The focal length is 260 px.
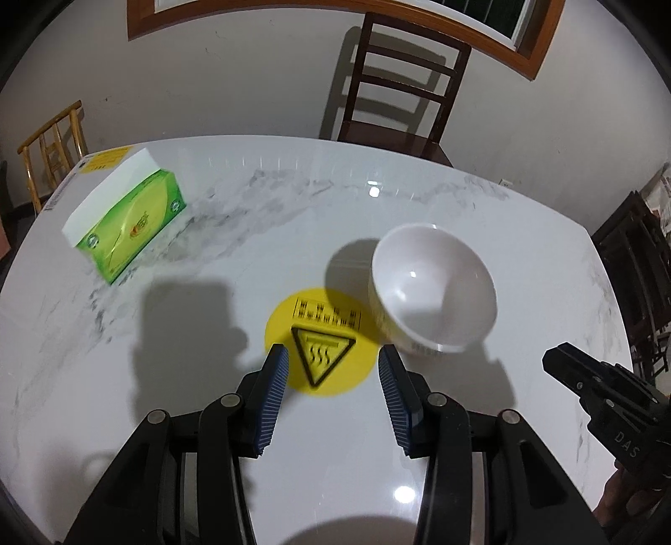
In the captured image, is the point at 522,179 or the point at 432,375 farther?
the point at 522,179

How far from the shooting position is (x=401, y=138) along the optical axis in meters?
0.728

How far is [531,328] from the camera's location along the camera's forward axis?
0.254 meters

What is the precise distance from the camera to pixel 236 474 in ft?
0.157

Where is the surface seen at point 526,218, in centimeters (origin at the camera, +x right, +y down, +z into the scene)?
(35.8, -12.5, 37.2)

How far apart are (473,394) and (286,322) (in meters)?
0.191

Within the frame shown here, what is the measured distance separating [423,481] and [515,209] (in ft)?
1.497

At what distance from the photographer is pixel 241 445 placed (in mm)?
63

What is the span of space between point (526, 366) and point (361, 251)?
238mm

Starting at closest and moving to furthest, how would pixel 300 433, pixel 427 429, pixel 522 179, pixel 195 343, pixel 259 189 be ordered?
pixel 427 429
pixel 300 433
pixel 195 343
pixel 259 189
pixel 522 179

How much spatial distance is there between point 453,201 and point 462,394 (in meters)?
0.277

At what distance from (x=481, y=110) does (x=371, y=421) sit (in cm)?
110.7

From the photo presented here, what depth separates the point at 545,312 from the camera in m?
0.271

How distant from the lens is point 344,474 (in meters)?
0.163

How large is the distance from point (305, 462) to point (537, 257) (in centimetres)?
43.0

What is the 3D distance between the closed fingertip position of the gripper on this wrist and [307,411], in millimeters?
88

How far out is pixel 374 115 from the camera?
0.808 meters

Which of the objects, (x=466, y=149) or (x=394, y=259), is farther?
(x=466, y=149)

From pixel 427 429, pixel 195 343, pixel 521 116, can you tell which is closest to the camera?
pixel 427 429

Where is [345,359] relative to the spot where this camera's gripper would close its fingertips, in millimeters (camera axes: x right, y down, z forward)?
(10, 28, 81)

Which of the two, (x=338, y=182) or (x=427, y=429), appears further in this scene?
(x=338, y=182)

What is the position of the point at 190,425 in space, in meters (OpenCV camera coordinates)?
(-0.047, 0.046, 0.066)

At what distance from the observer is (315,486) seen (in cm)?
15.5

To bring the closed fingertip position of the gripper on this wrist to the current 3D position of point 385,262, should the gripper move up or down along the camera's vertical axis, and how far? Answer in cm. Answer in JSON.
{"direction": "up", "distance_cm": 5.4}

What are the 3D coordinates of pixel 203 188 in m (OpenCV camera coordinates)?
(-0.173, -0.128, 0.292)

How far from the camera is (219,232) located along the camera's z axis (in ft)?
0.852

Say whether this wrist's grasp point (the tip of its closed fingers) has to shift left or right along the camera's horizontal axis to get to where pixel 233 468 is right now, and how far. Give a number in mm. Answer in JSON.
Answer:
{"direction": "left", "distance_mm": 25}
